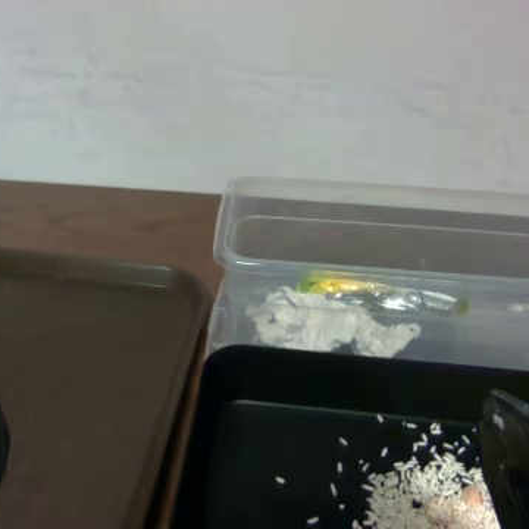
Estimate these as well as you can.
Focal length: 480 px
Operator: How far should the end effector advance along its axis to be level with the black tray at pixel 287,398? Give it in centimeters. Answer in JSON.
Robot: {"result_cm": 17.9}
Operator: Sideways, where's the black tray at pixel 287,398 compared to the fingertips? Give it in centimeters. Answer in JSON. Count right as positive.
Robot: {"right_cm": 3.5}
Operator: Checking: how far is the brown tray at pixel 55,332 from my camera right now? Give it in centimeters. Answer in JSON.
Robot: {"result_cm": 36.8}
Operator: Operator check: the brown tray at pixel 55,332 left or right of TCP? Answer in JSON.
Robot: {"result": "left"}
